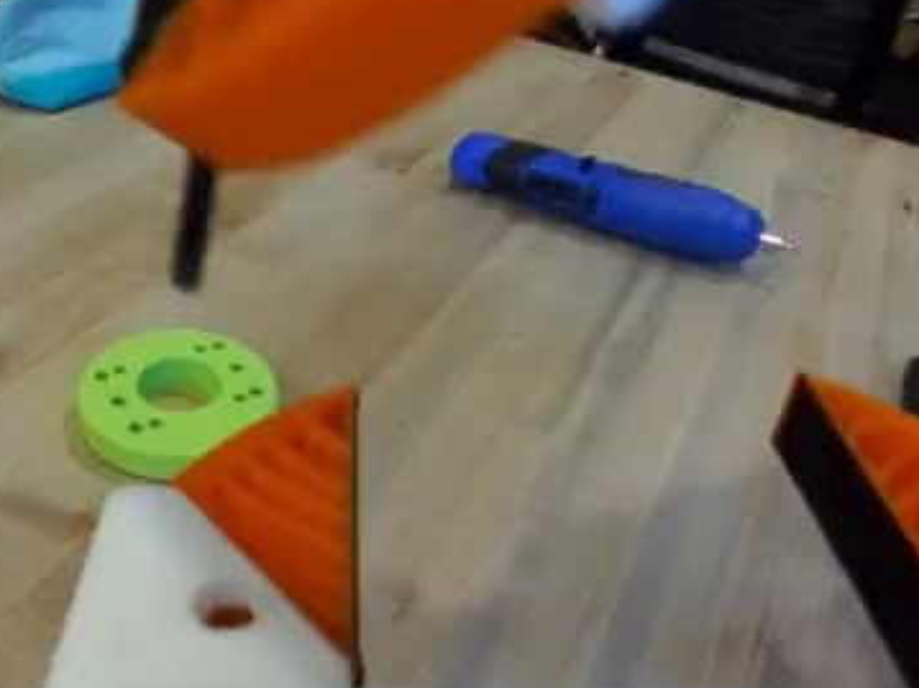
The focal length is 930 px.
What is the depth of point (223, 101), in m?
0.107
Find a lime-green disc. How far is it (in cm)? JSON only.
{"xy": [177, 387], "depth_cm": 43.4}
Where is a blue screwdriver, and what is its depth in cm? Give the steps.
Position in the image: (684, 218)
Endpoints: (451, 160), (793, 247)
Size in the image = √((793 − 451)² + (247 − 160)²) = 353 px
Real size ≈ 23.7 cm
Distance from the camera = focal length × real size ÷ size in the image = 930 × 23.7 ÷ 353 = 62.4 cm
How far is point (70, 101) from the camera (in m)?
0.674
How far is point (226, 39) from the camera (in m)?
0.105
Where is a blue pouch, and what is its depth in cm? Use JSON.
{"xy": [62, 8], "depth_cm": 65.8}
